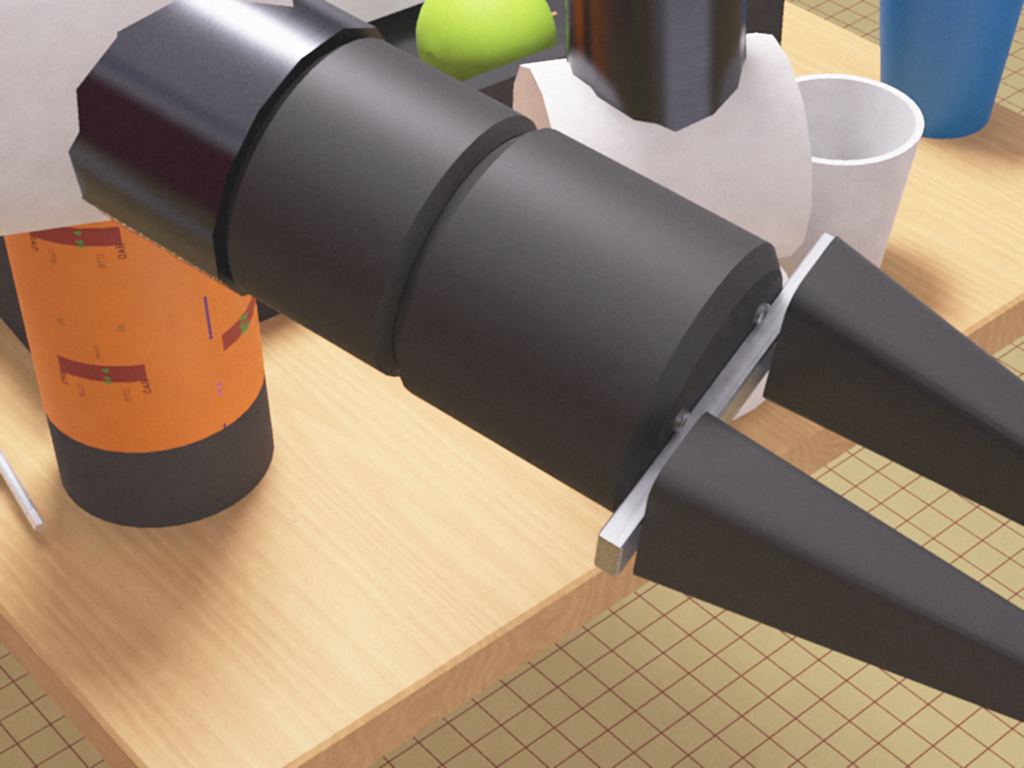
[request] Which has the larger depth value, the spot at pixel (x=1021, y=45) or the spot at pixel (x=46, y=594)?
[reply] The spot at pixel (x=1021, y=45).
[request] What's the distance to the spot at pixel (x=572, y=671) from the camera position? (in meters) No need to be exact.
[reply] ~1.65 metres.
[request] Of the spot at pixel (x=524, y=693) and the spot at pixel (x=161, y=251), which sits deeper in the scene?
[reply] The spot at pixel (x=524, y=693).
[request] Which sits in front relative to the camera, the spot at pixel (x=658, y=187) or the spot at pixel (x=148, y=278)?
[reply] The spot at pixel (x=658, y=187).
